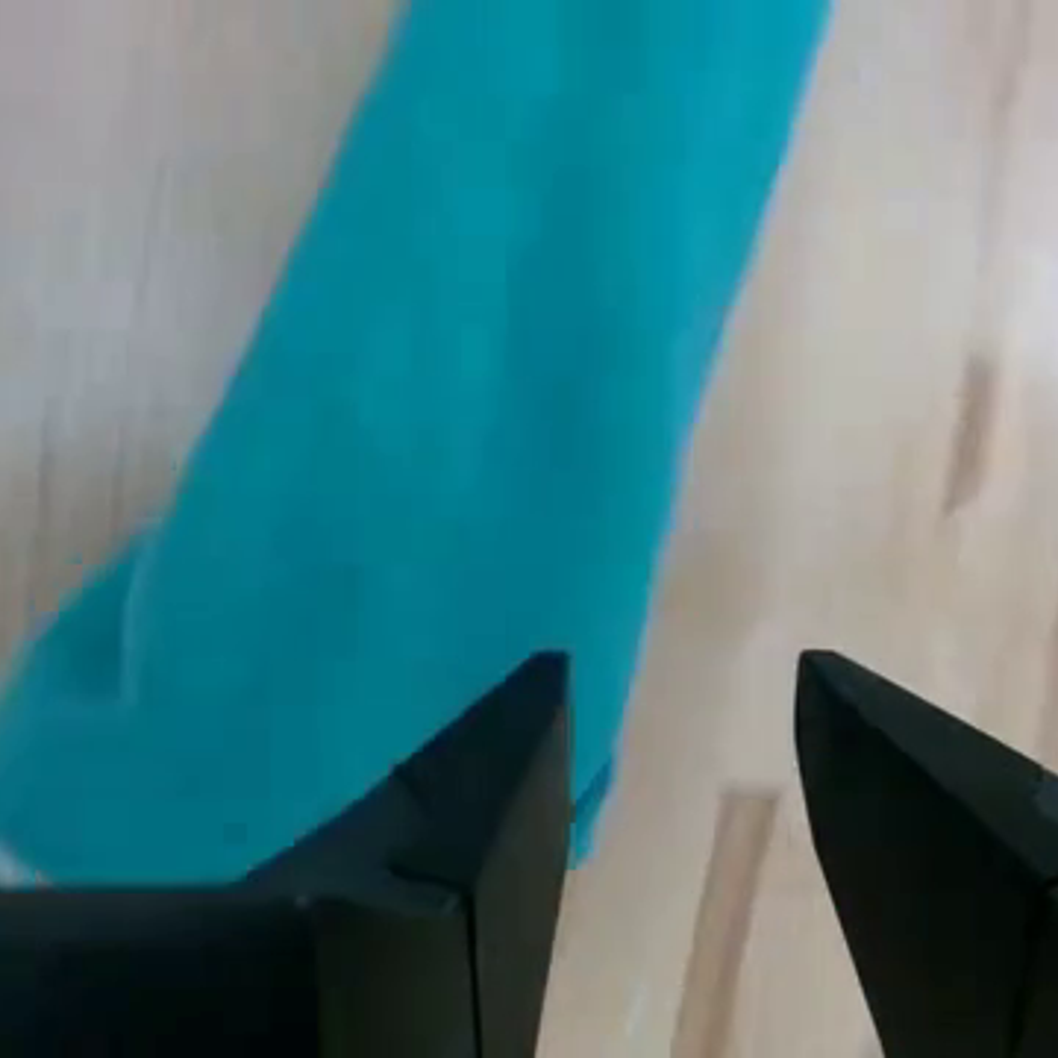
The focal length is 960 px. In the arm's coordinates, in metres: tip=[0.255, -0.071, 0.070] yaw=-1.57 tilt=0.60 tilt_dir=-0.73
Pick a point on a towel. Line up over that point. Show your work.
Towel: pixel (454, 442)
Spot straight below the gripper: (495, 671)
Gap right in the image ≈ -0.011 m
Gap up in the image ≈ 0.041 m
Image right, in the arm's axes = (cos(yaw), sin(yaw)) = (cos(-1.57), sin(-1.57)) = (0.001, -1.000)
Image up, in the arm's axes = (-sin(yaw), cos(yaw)) = (1.000, 0.001)
Move = gap right × image right + gap up × image up = -0.011 × (0.001, -1.000) + 0.041 × (1.000, 0.001) = (0.041, 0.011) m
New position = tip + move = (0.255, -0.071) + (0.041, 0.011) = (0.296, -0.060) m
Length of the move = √(0.041² + 0.011²) = 0.042 m
Lined up before the move (within 0.02 m)? 0.042 ≥ 0.02, so no
